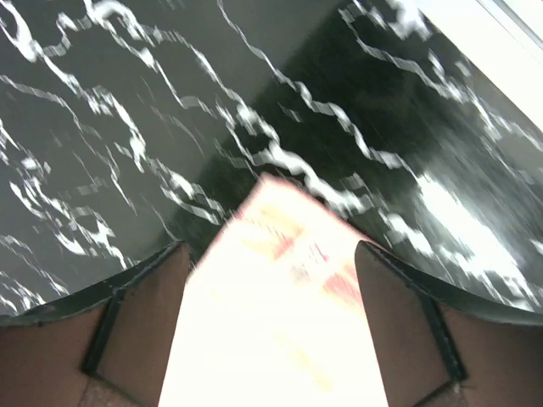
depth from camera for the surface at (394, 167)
181 millimetres
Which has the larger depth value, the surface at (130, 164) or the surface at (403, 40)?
The surface at (130, 164)
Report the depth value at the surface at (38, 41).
213 millimetres
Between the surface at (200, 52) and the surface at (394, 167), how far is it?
126 millimetres
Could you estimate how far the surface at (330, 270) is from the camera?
214 millimetres
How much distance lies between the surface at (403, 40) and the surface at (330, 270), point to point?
135 millimetres
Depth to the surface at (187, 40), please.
187 millimetres
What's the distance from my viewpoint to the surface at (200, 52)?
187 millimetres
